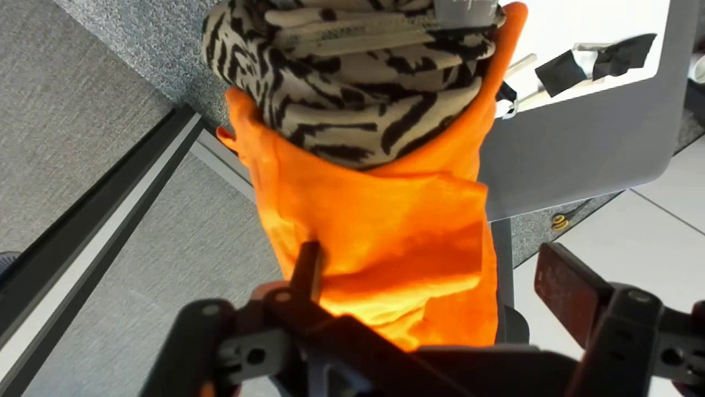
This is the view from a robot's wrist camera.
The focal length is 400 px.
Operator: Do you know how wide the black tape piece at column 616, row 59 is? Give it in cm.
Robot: 4.0 centimetres.
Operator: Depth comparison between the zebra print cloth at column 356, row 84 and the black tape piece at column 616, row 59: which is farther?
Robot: The black tape piece.
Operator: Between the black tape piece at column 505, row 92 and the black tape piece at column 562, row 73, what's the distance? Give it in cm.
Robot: 9.4 centimetres.
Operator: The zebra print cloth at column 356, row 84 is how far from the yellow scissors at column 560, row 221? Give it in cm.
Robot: 176.7 centimetres.
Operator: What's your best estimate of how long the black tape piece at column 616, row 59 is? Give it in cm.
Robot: 8.9 centimetres.
